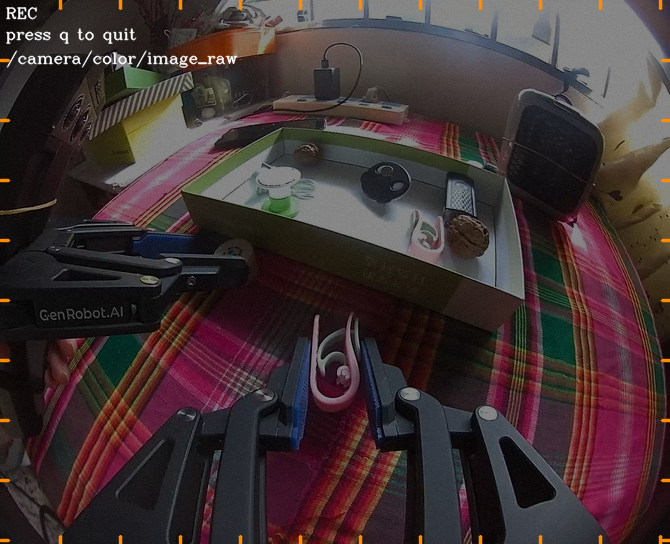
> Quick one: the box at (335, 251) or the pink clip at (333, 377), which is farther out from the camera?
the box
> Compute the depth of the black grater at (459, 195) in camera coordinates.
roughly 18.1 centimeters
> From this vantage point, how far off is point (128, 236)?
roughly 12.4 centimeters
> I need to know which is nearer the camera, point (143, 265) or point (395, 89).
point (143, 265)
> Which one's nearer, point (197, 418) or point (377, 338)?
point (197, 418)
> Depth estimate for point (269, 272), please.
roughly 16.5 centimeters
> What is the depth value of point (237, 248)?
roughly 15.2 centimeters
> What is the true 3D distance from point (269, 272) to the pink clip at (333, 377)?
roughly 8.5 centimeters
